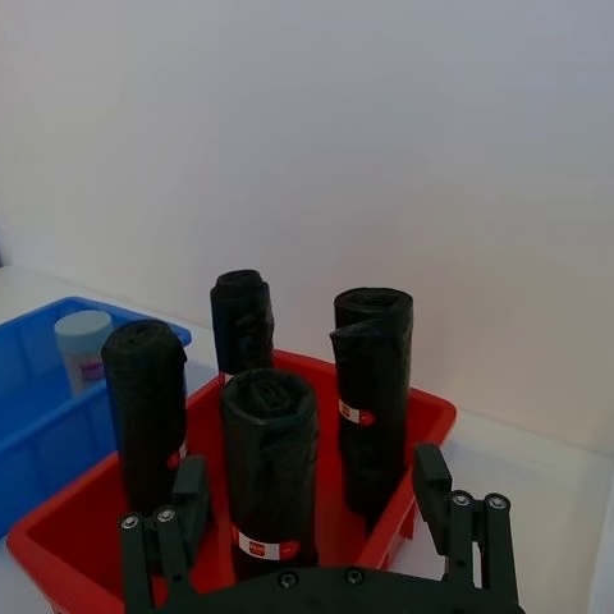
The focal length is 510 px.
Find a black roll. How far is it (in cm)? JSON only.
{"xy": [267, 403], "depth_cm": 21.7}
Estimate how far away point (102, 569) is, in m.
0.31
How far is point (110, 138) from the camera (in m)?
0.58
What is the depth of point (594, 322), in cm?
37.4
